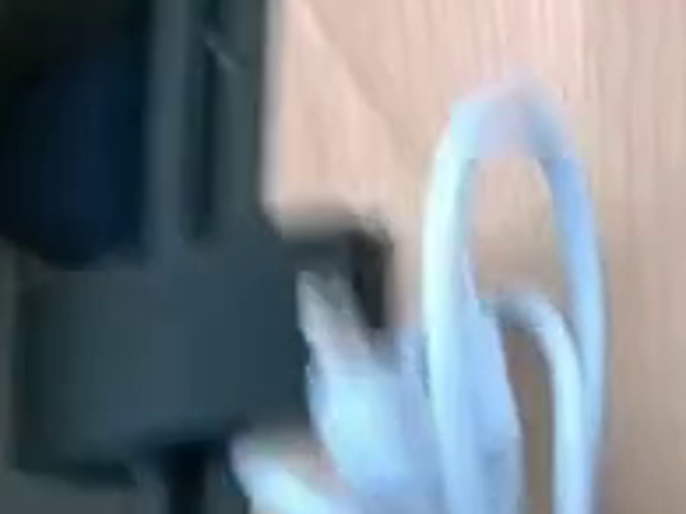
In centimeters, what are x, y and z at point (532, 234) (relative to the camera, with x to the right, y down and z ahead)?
(2.4, -0.3, 14.3)

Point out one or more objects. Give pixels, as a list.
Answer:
- bundled white cable (469, 469)

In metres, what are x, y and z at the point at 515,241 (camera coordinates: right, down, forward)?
(0.022, -0.002, 0.145)

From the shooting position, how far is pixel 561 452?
0.404ft

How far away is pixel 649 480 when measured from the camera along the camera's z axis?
0.416ft

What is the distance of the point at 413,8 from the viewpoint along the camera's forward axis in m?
0.17

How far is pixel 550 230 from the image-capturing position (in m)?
0.14

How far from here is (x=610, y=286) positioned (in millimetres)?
136

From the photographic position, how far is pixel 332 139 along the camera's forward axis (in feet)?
0.55

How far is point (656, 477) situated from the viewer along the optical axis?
4.98 inches

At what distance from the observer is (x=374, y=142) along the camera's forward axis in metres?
0.16
